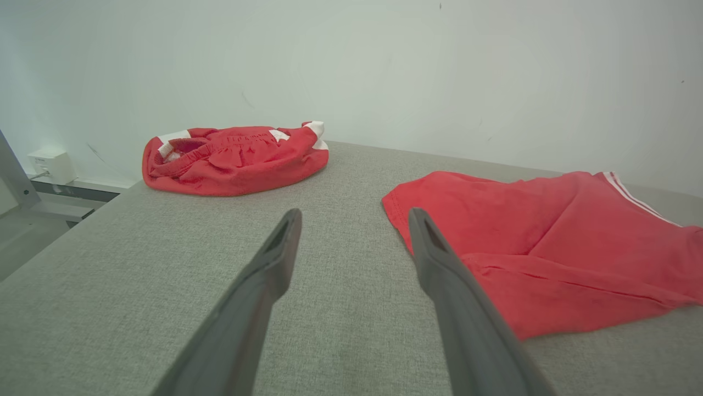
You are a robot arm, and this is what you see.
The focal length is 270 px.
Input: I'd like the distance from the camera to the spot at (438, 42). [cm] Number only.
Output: 53.8
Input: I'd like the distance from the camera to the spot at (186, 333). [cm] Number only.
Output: 18.1
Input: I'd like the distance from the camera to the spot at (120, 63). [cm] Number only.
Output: 59.2
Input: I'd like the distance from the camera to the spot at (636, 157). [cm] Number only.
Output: 62.5
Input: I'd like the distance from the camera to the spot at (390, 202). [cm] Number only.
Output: 30.4
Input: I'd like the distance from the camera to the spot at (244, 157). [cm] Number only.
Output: 31.4
